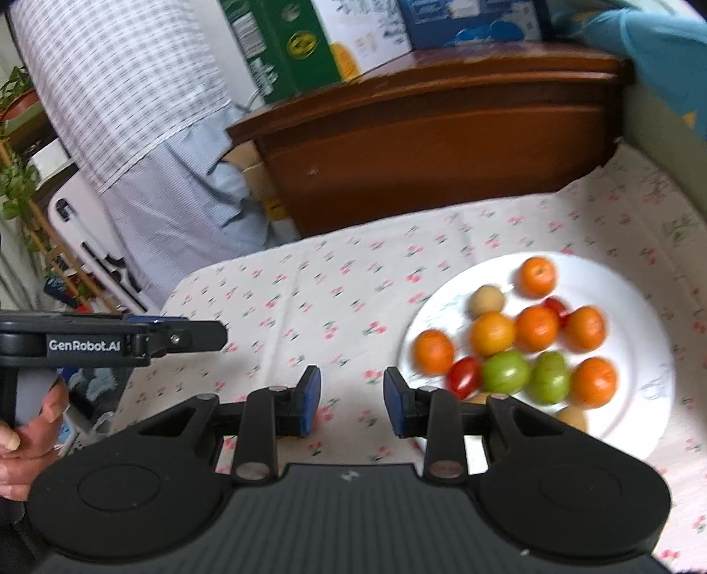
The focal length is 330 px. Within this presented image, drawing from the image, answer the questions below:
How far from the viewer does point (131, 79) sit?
41.0 cm

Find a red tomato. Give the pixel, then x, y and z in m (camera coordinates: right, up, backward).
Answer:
[464, 375], at (0.074, -0.051, -0.199)

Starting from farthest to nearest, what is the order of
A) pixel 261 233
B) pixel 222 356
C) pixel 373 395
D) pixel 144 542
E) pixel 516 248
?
pixel 261 233 > pixel 222 356 > pixel 516 248 > pixel 373 395 > pixel 144 542

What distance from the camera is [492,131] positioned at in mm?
301

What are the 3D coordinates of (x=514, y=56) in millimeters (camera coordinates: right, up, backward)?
(156, 229, -221)

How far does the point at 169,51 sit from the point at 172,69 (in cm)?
4.5

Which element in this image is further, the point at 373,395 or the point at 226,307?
the point at 226,307

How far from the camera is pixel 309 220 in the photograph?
1.554 ft

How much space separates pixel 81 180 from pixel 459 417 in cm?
92.6

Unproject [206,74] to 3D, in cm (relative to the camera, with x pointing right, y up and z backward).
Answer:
(-30.6, 47.2, -53.3)

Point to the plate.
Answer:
(640, 309)

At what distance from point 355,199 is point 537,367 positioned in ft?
1.05

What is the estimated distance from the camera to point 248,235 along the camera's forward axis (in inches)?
26.72

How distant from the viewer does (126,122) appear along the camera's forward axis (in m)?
0.45

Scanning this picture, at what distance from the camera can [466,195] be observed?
372 mm

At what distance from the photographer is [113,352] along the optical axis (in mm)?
116

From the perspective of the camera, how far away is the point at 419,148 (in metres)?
0.34

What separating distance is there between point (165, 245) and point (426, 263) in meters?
0.57

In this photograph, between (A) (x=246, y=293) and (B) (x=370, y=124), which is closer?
(B) (x=370, y=124)
